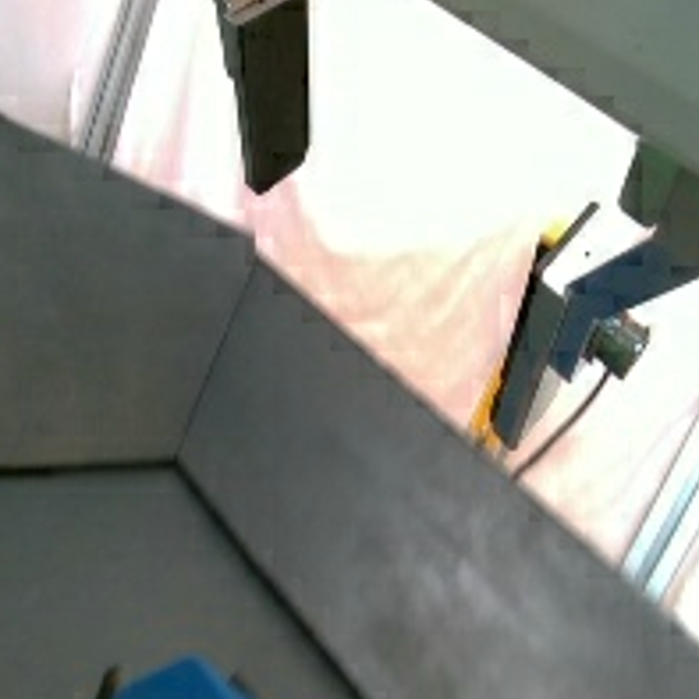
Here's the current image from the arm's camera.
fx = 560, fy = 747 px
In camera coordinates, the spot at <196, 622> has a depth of 388 mm.
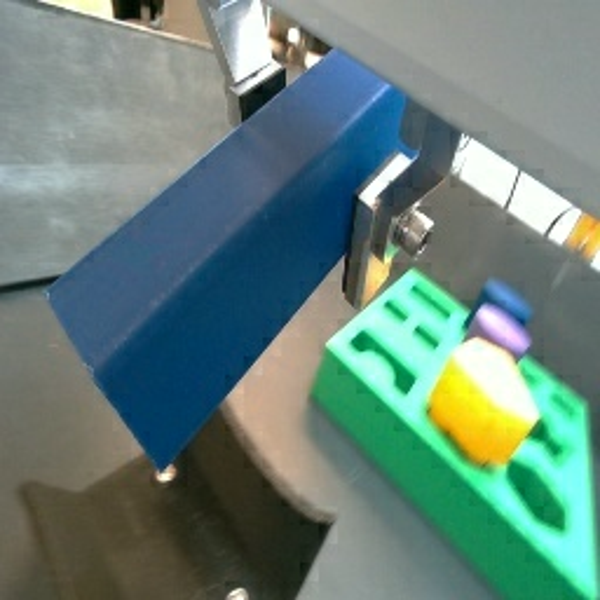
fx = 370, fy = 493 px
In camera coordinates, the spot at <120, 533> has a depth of 214 mm.
